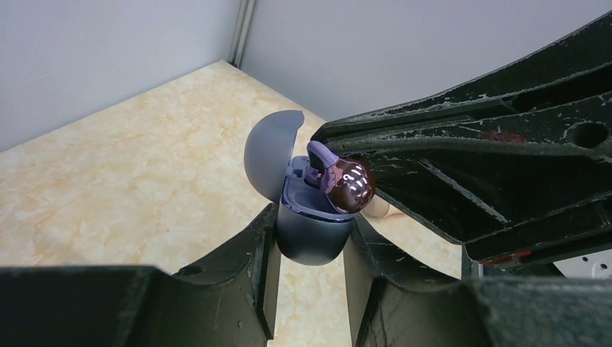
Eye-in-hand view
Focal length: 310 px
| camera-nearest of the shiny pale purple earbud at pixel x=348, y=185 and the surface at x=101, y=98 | The shiny pale purple earbud at pixel x=348, y=185 |
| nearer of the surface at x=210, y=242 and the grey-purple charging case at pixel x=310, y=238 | The grey-purple charging case at pixel x=310, y=238 |
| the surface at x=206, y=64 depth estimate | 755 millimeters |
